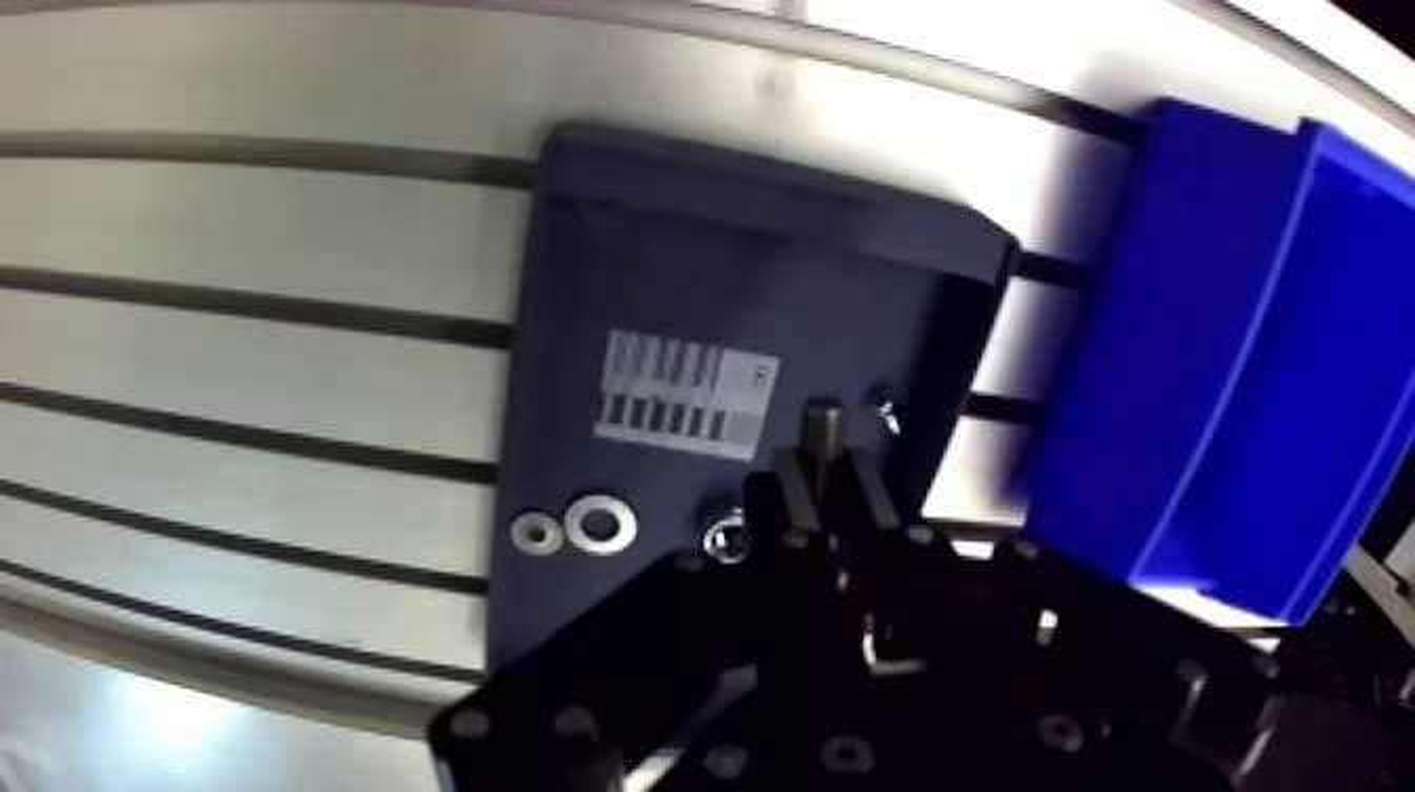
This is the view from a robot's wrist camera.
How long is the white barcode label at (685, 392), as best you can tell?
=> Roughly 2.0 in at its longest.
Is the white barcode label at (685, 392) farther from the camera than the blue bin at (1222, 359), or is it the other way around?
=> The white barcode label, by depth.
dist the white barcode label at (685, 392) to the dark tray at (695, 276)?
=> I get 1.4 in.
